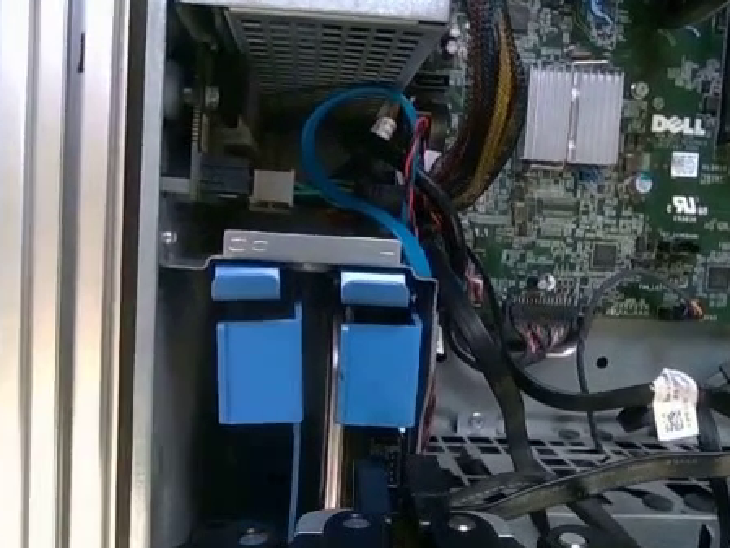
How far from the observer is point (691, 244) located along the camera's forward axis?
30.3 cm

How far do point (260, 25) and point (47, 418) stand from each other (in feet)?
0.805

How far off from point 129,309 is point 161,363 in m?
0.016

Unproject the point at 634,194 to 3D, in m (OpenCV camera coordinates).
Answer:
(0.125, -0.037, 0.303)

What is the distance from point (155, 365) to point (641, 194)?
243 mm

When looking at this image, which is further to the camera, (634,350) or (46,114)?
(634,350)

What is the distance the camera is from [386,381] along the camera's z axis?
0.162 m

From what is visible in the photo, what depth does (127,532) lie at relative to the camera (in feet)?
0.489

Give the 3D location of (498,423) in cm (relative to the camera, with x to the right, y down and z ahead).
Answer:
(6.6, 7.4, 31.8)

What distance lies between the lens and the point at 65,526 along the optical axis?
0.317 meters

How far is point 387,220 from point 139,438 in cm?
10.4

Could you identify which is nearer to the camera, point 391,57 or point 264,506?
point 391,57

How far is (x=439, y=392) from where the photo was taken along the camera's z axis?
0.315m

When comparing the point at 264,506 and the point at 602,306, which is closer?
the point at 264,506

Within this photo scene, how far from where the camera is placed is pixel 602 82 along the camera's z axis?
29.1 centimetres

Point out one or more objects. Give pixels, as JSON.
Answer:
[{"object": "blue cable", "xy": [311, 147]}]

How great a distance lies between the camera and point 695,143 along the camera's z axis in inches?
12.05

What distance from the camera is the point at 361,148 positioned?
0.230m
